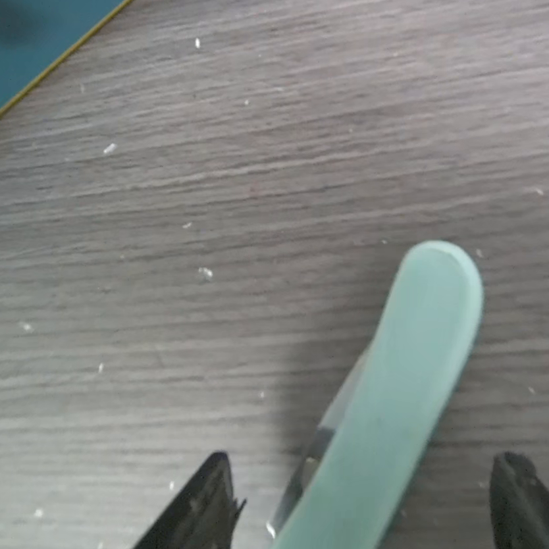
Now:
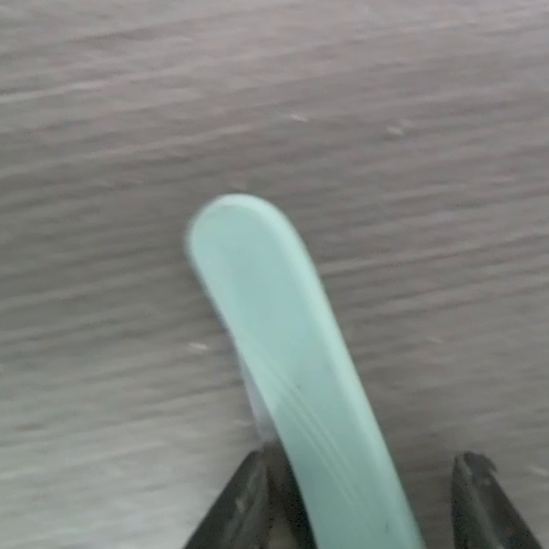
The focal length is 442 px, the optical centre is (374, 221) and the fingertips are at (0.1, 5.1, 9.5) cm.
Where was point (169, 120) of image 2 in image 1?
[413, 187]
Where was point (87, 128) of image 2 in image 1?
[343, 192]
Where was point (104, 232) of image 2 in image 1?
[355, 285]
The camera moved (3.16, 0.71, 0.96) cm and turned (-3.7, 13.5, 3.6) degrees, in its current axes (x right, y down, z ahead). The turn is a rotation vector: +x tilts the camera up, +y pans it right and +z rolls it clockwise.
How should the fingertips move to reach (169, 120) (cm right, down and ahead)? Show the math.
In image 1: (413, 187)
Lens distortion: small
Without the rotation = (413, 187) rotated by (3.7, -13.5, -3.6) degrees = (305, 159)
Shift in x = 305 − 169 = 136 px
Pixels from centre = 305 − 374 = -69 px
Depth = (focal length × move right − pixels from centre × move ahead) ÷ shift = (442 × 3.16 − (-69) × 0.96) ÷ 136 = (1396.72 − (-66.24)) ÷ 136 = 1462.96 ÷ 136 = 10.8 cm
Right of the camera ≈ -5.0 cm
Down from the camera ≈ -2.3 cm
From the fingertips = (right, down, depth) − fingertips = (-5.0, -2.3, 10.8) − (0.1, 5.1, 9.5) = (-5.1, -7.4, 1.3) cm
Would closing now pinch that exact spot? no
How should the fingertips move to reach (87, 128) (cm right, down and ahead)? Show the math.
In image 1: (343, 192)
Lens distortion: small
Without the rotation = (343, 192) rotated by (3.7, -13.5, -3.6) degrees = (231, 167)
Shift in x = 231 − 87 = 144 px
Pixels from centre = 231 − 374 = -143 px
Depth = (focal length × move right − pixels from centre × move ahead) ÷ shift = (442 × 3.16 − (-143) × 0.96) ÷ 144 = (1396.72 − (-137.28)) ÷ 144 = 1534 ÷ 144 = 10.7 cm
Right of the camera ≈ -6.9 cm
Down from the camera ≈ -2.1 cm
From the fingertips = (right, down, depth) − fingertips = (-6.9, -2.1, 10.7) − (0.1, 5.1, 9.5) = (-7.0, -7.2, 1.2) cm
Would closing now pinch that exact spot? no
